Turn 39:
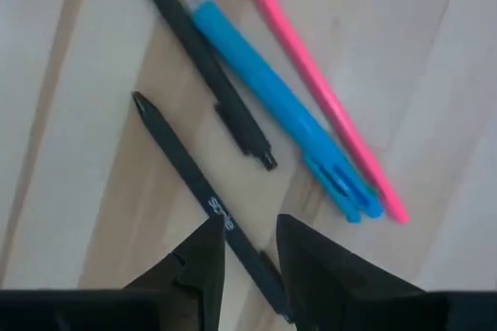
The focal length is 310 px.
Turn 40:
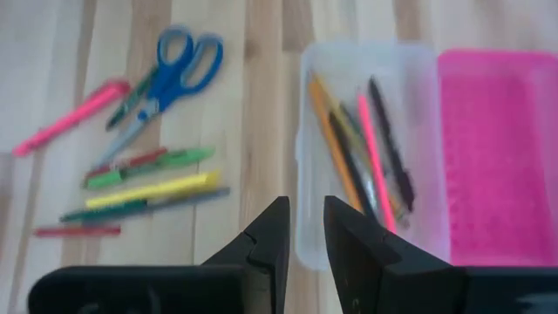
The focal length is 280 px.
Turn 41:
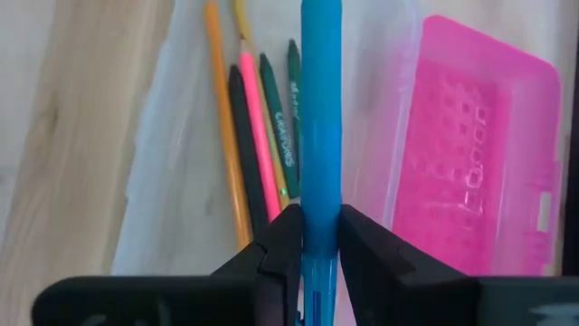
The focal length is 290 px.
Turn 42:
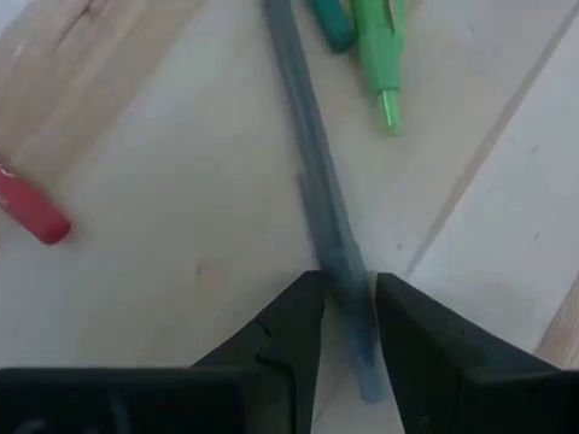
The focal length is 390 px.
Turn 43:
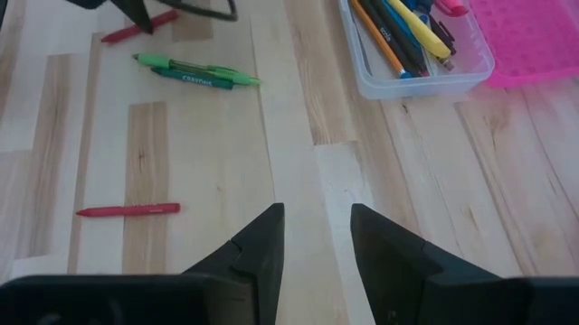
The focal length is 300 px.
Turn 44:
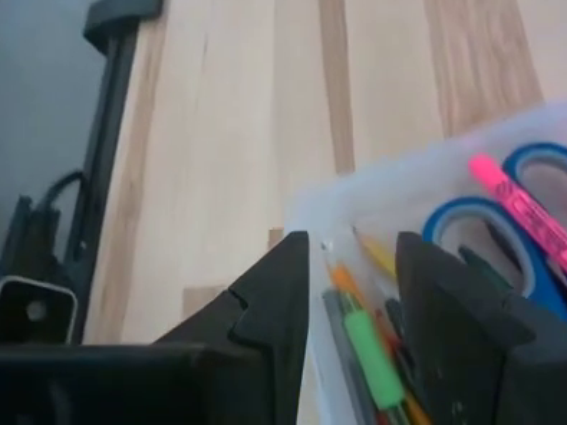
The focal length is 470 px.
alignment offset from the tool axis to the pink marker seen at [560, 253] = 3.0 inches right, then 1.1 inches down
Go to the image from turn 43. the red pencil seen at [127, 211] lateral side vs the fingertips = Left
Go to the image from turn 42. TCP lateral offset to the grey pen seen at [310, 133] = 0.4 inches left
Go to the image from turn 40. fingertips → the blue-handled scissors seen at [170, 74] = 10.2 inches
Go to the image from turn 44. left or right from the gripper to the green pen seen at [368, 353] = Right
